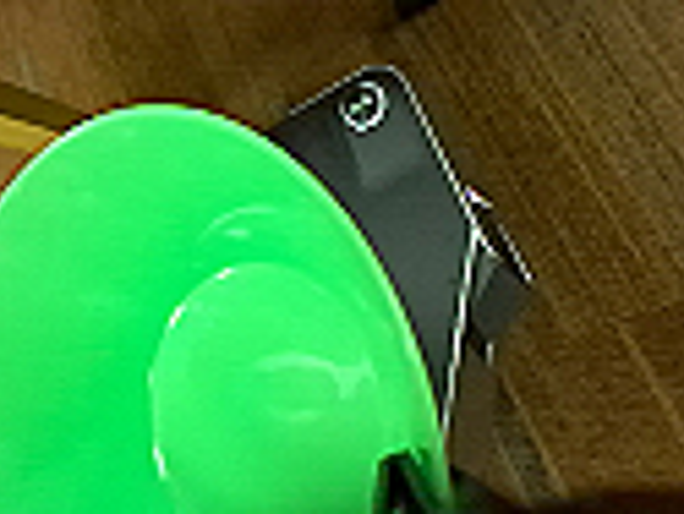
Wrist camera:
Is the green bowl at 188,330 nearer the camera than the spot at 407,456, or is it the reverse? the spot at 407,456
Depth-wise, which is further back, the spot at 681,106 or the spot at 445,237? the spot at 681,106
Give me the depth of the spot at 517,423. ~30.4 in
How far is it from the spot at 681,106 over to the green bowl at 188,330? ~30.1 in
